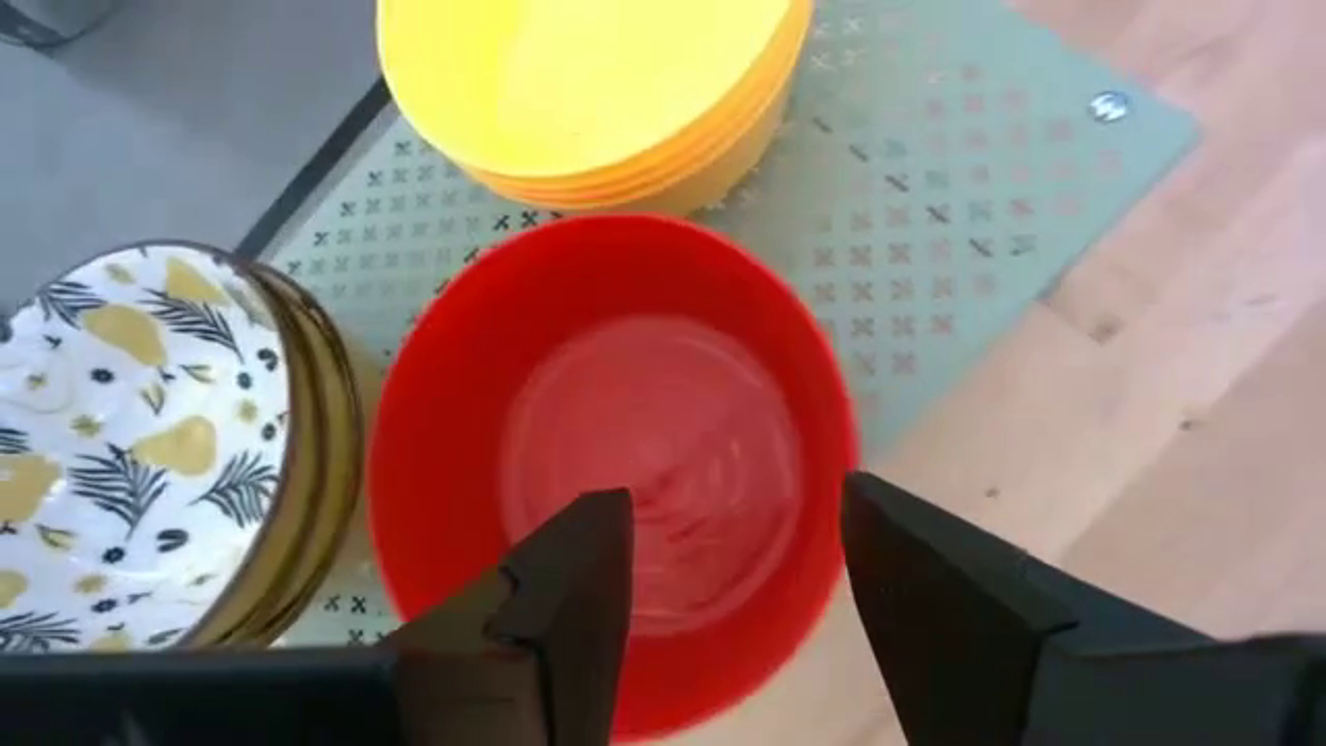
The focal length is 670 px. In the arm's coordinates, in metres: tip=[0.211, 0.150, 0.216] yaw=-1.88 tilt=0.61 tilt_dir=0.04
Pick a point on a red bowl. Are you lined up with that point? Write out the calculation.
Red bowl: at (614, 363)
Going straight down, the gripper lands at: (770, 507)
Offset right in the image ≈ -0.042 m
Offset up in the image ≈ 0.041 m
Image right, in the arm's axes = (cos(yaw), sin(yaw)) = (cos(-1.88), sin(-1.88)) = (-0.304, -0.953)
Image up, in the arm's axes = (-sin(yaw), cos(yaw)) = (0.953, -0.304)
Move = offset right · image right + offset up · image up = -0.042 · (-0.304, -0.953) + 0.041 · (0.953, -0.304) = (0.052, 0.028) m
New position = tip + move = (0.211, 0.150) + (0.052, 0.028) = (0.263, 0.178) m
Distance to move = √(0.052² + 0.028²) = 0.059 m
Lined up (within 0.02 m)? 0.059 ≥ 0.02, so no
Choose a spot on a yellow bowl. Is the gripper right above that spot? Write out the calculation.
Yellow bowl: at (545, 85)
Going straight down, the gripper lands at: (770, 507)
Offset right in the image ≈ -0.067 m
Offset up in the image ≈ 0.135 m
Image right, in the arm's axes = (cos(yaw), sin(yaw)) = (cos(-1.88), sin(-1.88)) = (-0.304, -0.953)
Image up, in the arm's axes = (-sin(yaw), cos(yaw)) = (0.953, -0.304)
Move = offset right · image right + offset up · image up = -0.067 · (-0.304, -0.953) + 0.135 · (0.953, -0.304) = (0.149, 0.023) m
New position = tip + move = (0.211, 0.150) + (0.149, 0.023) = (0.360, 0.173) m
Distance to move = √(0.149² + 0.023²) = 0.151 m
Lined up (within 0.02 m)? 0.151 ≥ 0.02, so no
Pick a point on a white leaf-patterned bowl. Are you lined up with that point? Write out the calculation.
White leaf-patterned bowl: at (146, 380)
Going straight down, the gripper lands at: (770, 507)
Offset right in the image ≈ -0.198 m
Offset up in the image ≈ 0.042 m
Image right, in the arm's axes = (cos(yaw), sin(yaw)) = (cos(-1.88), sin(-1.88)) = (-0.304, -0.953)
Image up, in the arm's axes = (-sin(yaw), cos(yaw)) = (0.953, -0.304)
Move = offset right · image right + offset up · image up = -0.198 · (-0.304, -0.953) + 0.042 · (0.953, -0.304) = (0.100, 0.176) m
New position = tip + move = (0.211, 0.150) + (0.100, 0.176) = (0.311, 0.326) m
Distance to move = √(0.100² + 0.176²) = 0.202 m
Lined up (within 0.02 m)? 0.202 ≥ 0.02, so no
